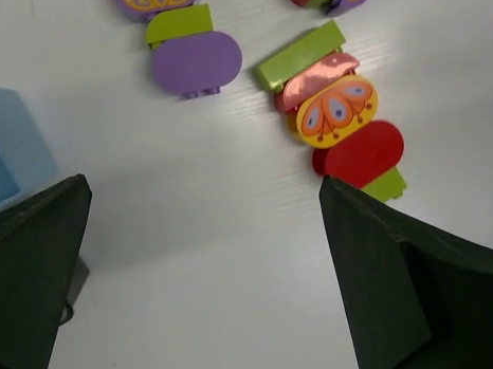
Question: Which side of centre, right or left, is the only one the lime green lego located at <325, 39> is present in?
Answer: right

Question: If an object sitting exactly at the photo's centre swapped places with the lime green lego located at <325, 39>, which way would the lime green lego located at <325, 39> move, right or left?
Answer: left

